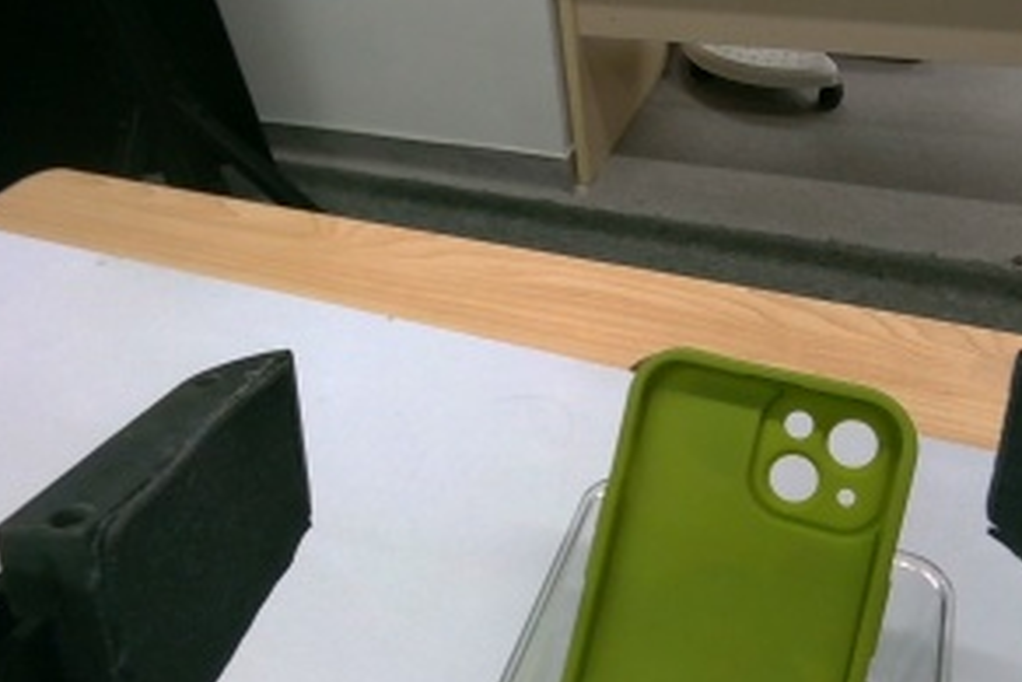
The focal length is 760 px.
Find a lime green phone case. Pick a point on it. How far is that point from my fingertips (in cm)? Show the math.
Where the fingertips would meet: at (639, 375), depth ≈ 11.2 cm
Lime green phone case: at (757, 487), depth ≈ 20.7 cm
Ahead = object depth - fingertip depth = 20.7 - 11.2 = 9.5 cm
Right of the fingertips ≈ 4.0 cm
Down from the fingertips ≈ 3.6 cm
Distance = √(ahead² + right² + down²) = √(9.5² + 4.0² + 3.6²) = 10.9 cm
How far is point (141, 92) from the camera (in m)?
1.404
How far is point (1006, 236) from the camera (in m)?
1.381
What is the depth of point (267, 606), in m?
0.283
